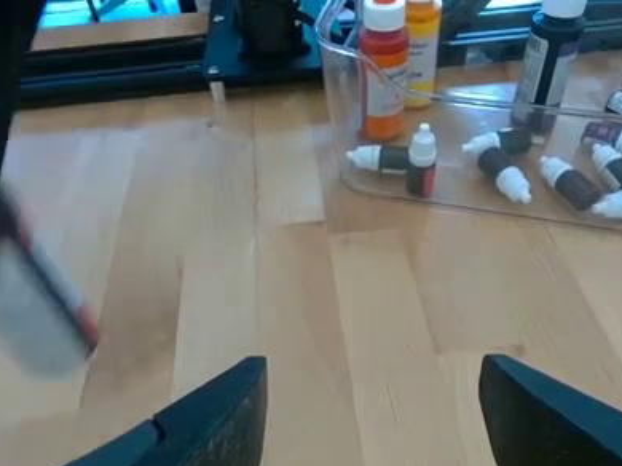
Question: How do I get my jaws over to the bottle at x=559, y=23? Need all three directions.
Answer: 134 millimetres right, then 106 millimetres up, then 271 millimetres forward.

Question: How far is the white cap at x=425, y=142 beyond where the jaws currently end, along the gripper axis?
Answer: 239 millimetres.

Question: Should you shift left or right to be lined up with the white cap at x=425, y=142?
Answer: Right.

Question: Using the camera on the wrist, should the hand be nudged up or down to point right at the white cap at x=425, y=142?
Answer: Up.

